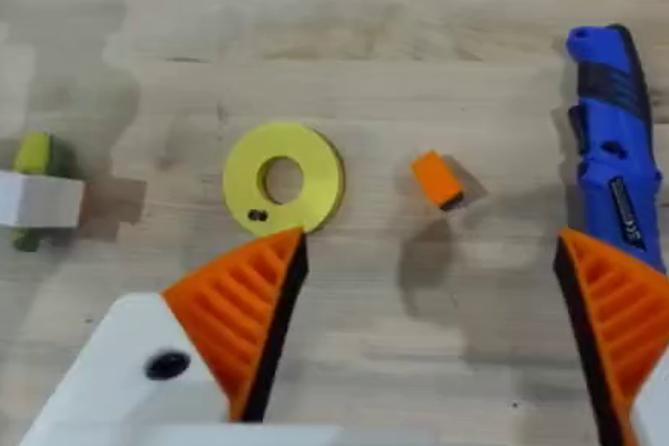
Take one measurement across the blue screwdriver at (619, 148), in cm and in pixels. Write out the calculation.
Physical span ≈ 4.9 cm
Edges: (578, 150), (653, 147)
Span in the image = √((653 − 578)² + (150 − 147)²) = 75 px
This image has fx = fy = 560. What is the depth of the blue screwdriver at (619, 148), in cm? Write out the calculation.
Depth = focal length × physical span ÷ span in the image = 560 × 4.9 ÷ 75 = 36.6 cm
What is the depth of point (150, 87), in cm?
45.1
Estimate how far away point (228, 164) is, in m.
0.426
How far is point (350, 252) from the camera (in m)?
0.430
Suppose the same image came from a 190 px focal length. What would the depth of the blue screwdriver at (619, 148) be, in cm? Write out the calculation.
Depth = focal length × physical span ÷ span in the image = 190 × 4.9 ÷ 75 = 12.4 cm
